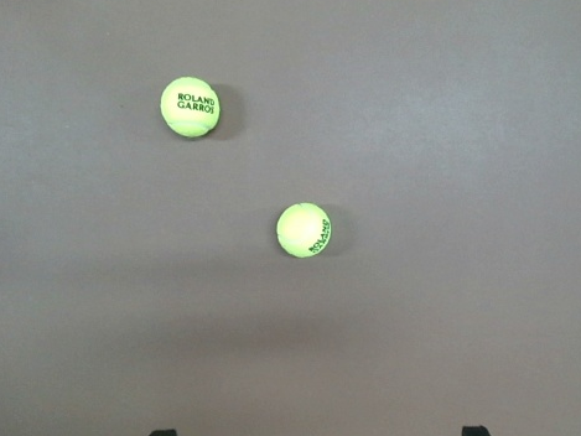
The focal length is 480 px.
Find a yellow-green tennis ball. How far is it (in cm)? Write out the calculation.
Location: (188, 104)
Edges: (167, 123), (212, 90)
Span in pixels = sqrt((212 - 167)**2 + (123 - 90)**2) = 56 px
Physical span ~ 6.5 cm
Distance from the camera = focal length * physical span / span in pixels = 480 * 6.5 / 56 = 55.7 cm
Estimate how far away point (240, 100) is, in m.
0.610
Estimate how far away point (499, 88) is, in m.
0.603
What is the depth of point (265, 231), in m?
0.638
